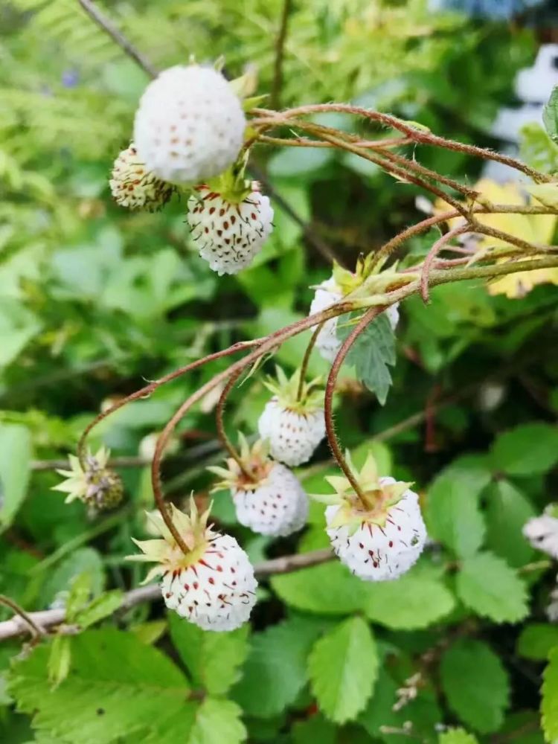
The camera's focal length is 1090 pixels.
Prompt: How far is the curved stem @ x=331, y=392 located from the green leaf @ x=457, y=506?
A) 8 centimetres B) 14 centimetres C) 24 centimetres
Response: A

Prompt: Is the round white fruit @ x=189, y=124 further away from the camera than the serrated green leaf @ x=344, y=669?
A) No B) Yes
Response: A

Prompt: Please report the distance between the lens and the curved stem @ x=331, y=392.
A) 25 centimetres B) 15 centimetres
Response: B

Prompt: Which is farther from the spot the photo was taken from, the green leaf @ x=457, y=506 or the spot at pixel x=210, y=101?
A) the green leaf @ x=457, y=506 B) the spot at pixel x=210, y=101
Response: A

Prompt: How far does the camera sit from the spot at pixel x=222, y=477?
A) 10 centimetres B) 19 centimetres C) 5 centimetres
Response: B

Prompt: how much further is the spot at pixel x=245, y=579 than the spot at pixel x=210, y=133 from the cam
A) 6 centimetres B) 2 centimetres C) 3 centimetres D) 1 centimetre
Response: C

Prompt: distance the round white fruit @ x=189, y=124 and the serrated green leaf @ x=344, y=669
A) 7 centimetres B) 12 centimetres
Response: B

